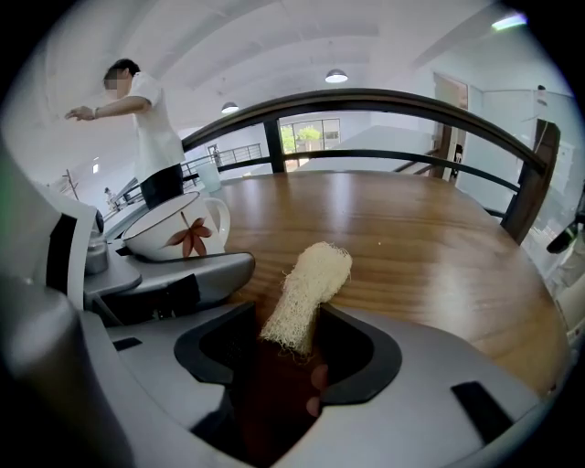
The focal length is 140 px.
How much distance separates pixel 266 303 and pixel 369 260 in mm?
115

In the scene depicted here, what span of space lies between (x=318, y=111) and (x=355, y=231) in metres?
0.491

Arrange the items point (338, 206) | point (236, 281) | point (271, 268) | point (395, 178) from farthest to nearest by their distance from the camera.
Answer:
point (395, 178), point (338, 206), point (271, 268), point (236, 281)

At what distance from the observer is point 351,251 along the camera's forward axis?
0.152 m

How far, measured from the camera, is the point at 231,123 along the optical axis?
0.475 metres

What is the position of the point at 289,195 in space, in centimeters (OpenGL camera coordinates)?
(-0.2, 9.4, -31.3)

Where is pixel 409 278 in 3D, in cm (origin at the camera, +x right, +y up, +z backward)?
(11.9, -4.3, -11.0)

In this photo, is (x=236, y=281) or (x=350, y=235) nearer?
(x=236, y=281)

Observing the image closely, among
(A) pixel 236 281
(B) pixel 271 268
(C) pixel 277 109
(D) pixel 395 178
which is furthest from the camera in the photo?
(C) pixel 277 109

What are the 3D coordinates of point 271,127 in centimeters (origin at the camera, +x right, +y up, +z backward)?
(-7.2, 43.1, -46.6)

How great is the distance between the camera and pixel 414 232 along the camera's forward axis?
158mm

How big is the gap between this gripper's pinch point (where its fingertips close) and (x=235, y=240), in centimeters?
13.0

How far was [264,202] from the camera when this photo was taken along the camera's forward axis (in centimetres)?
30.1

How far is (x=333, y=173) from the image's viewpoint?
41.7 centimetres

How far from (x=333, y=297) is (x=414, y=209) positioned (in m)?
0.235

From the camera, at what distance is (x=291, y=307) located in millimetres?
94

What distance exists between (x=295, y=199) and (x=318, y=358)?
0.872 ft

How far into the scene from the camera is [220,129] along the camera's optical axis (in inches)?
19.68

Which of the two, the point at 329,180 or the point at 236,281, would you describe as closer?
the point at 236,281

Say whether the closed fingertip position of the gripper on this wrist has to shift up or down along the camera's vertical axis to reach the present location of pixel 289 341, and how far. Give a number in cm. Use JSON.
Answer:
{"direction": "down", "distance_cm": 1.9}

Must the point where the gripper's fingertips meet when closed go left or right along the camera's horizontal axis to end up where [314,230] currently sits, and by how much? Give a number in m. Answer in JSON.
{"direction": "right", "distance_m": 0.042}

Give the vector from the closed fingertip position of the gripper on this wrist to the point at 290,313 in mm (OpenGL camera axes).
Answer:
(7, -3, 16)

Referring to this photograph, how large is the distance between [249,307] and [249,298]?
0.042 m

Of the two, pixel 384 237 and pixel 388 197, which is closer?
pixel 384 237

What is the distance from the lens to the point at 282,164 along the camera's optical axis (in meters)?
0.551

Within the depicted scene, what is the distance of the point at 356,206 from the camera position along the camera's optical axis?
232 millimetres

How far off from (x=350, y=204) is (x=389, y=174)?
29.1 centimetres
